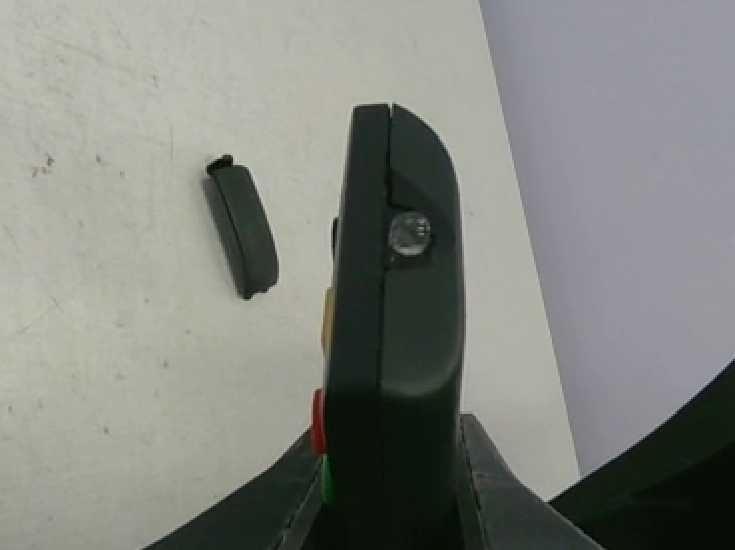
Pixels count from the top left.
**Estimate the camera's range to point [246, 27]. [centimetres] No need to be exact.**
I'd say 42 centimetres.

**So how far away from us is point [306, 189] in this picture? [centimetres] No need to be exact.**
It's about 43 centimetres away.

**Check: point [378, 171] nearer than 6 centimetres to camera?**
Nope.

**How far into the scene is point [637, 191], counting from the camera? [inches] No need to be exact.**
It's 32 inches away.

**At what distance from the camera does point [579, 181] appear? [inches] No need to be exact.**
Somewhere near 34 inches.

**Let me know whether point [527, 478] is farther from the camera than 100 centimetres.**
Nope.

